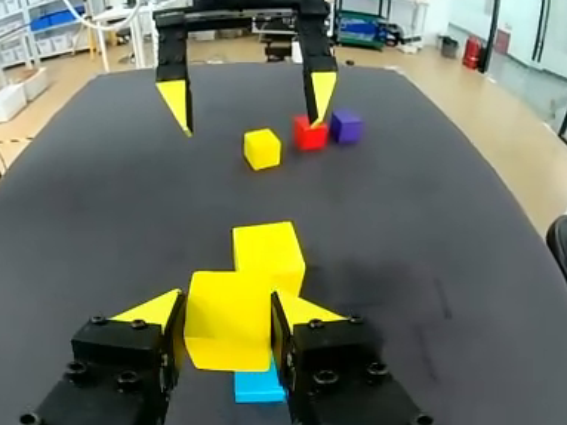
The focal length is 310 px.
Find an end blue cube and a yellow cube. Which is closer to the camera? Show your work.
End blue cube: pixel (256, 387), depth ≈ 14.2 cm
Yellow cube: pixel (261, 142), depth ≈ 33.0 cm
Compare the depths: 14.2 < 33.0
Closer: end blue cube
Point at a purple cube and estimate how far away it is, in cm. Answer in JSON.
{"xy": [345, 125], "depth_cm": 36.3}
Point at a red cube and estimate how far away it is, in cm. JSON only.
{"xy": [310, 135], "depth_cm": 35.6}
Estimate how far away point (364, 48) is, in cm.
354.4
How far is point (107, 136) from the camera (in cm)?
40.5
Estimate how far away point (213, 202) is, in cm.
30.0
